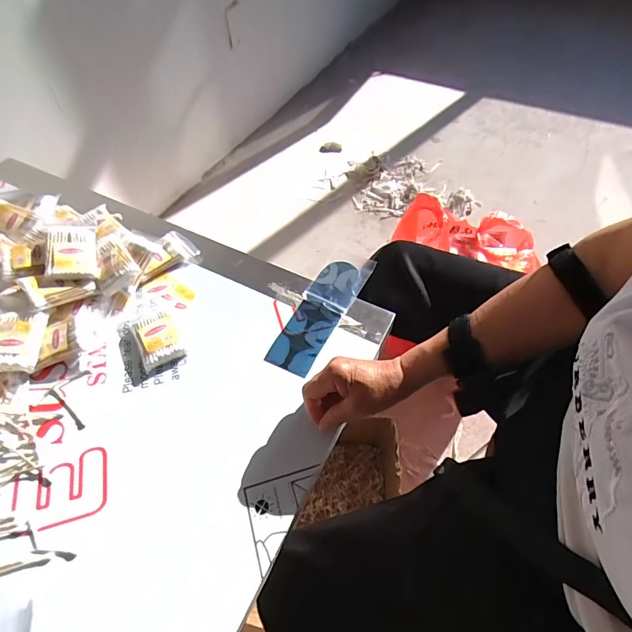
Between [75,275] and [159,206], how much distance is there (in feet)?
2.816

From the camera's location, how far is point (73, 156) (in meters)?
1.039

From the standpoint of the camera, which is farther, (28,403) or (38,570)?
(28,403)

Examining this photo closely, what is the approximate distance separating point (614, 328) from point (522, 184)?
133.6cm

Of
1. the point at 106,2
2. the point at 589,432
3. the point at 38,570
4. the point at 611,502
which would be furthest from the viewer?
the point at 106,2

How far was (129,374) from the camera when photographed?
0.487 metres

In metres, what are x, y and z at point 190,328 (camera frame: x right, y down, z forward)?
(-0.165, 0.016, 0.520)

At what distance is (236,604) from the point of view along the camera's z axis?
1.183 ft

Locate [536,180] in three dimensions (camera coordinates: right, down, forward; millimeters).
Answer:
(756, -463, 1354)

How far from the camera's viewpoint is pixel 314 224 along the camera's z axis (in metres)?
1.330

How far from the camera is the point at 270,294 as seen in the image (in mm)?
562

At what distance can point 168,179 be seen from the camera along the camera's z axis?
122.2cm

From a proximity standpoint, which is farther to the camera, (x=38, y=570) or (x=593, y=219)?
(x=593, y=219)

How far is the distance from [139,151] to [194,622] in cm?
110.7

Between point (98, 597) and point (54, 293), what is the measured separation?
0.345 m

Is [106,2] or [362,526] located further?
[106,2]

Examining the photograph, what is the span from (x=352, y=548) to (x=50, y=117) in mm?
1125

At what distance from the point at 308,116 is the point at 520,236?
1162mm

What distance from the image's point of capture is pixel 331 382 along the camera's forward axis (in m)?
0.414

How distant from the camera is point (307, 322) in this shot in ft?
1.753

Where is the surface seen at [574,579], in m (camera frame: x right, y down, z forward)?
(0.182, 0.185, 0.278)

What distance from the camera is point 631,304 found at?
22.3 centimetres

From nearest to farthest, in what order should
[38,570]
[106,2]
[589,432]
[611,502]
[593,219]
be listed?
[611,502] → [589,432] → [38,570] → [106,2] → [593,219]
